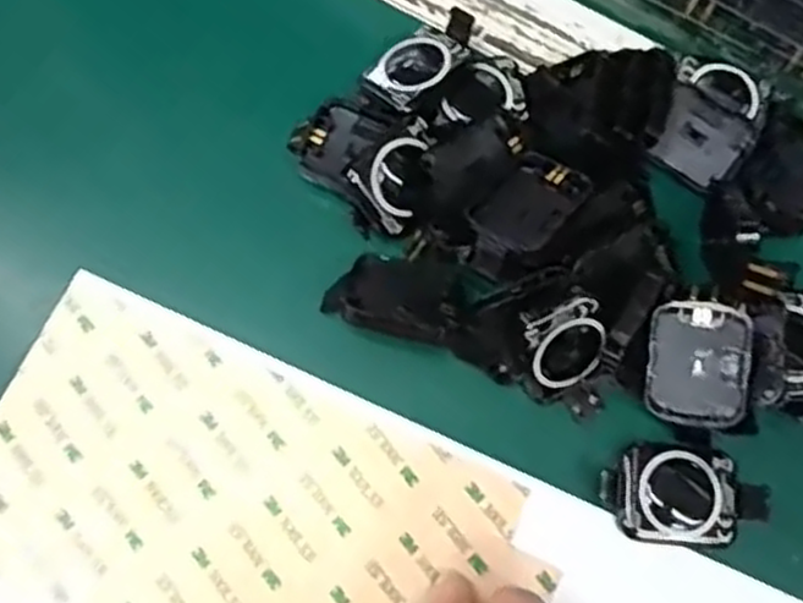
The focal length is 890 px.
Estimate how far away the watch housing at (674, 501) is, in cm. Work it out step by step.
Edge pixels: (599, 489), (769, 509)
Real size ≈ 5.8 cm
Apparent size = sqrt((769 - 599)^2 + (509 - 489)^2) = 171 px
Depth = focal length * real size / apparent size = 890 * 5.8 / 171 = 30.2 cm
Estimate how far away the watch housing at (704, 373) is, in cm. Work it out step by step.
Edge pixels: (698, 300), (698, 428)
Real size ≈ 4.4 cm
Apparent size = 428 - 300 = 128 px
Depth = focal length * real size / apparent size = 890 * 4.4 / 128 = 30.6 cm
